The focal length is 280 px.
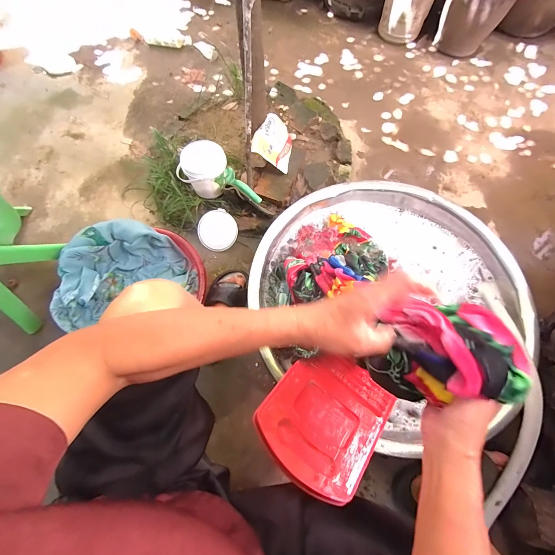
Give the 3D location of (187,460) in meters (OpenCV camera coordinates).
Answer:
(-0.131, 0.263, 0.419)

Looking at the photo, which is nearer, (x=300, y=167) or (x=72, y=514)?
(x=72, y=514)

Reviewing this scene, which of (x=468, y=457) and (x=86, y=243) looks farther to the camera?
(x=86, y=243)

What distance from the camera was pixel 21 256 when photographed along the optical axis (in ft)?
2.137

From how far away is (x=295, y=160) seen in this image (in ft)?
3.172

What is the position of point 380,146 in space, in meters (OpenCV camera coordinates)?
(0.379, -0.486, 1.038)

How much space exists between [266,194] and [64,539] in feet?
2.785

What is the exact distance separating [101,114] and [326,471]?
141.6cm

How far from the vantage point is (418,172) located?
100.4 centimetres

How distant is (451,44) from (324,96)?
21.99 inches

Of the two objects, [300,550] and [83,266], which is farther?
[83,266]

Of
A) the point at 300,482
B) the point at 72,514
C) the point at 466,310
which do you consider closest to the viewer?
the point at 72,514

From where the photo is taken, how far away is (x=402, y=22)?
113.5cm

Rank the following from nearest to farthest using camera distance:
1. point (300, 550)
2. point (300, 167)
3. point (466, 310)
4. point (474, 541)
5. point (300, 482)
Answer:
point (474, 541) → point (466, 310) → point (300, 550) → point (300, 482) → point (300, 167)

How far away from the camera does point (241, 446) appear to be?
70.5 centimetres

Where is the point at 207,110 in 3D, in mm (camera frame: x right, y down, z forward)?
(-269, -635, 1050)

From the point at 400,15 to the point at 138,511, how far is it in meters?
1.645

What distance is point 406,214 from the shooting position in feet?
2.596

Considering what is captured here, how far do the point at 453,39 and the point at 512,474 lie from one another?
146.5cm

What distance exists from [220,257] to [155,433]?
0.570 m

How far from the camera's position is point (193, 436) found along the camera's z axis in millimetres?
428

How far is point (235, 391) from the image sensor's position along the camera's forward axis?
0.727m

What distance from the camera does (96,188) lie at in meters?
0.974
